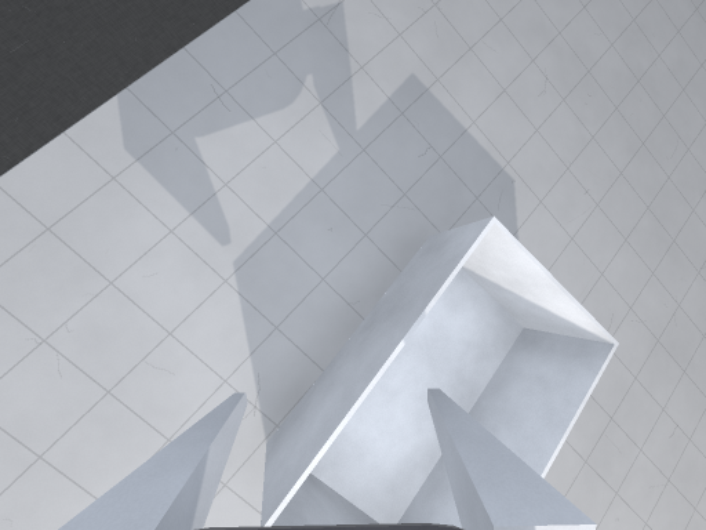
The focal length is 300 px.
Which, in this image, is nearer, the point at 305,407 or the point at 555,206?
the point at 305,407

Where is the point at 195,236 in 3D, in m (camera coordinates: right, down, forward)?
(-0.107, -0.019, 0.204)

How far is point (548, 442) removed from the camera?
7.11 inches

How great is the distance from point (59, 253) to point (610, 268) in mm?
444

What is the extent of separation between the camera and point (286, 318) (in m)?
0.215

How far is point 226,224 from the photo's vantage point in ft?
0.686

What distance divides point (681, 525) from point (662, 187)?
339 millimetres

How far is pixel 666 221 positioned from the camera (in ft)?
1.033

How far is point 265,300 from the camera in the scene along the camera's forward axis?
21.2cm

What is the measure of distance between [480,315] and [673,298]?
234 millimetres

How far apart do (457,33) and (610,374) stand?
344 mm

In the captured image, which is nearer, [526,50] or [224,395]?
[224,395]

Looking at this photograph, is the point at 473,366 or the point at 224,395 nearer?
the point at 224,395

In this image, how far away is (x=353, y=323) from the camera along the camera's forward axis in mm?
227

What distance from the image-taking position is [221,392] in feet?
0.663

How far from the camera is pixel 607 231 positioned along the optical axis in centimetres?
29.4

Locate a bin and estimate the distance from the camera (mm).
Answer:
(462, 349), 245 mm

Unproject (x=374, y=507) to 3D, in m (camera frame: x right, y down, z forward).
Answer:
(0.016, 0.177, 0.220)
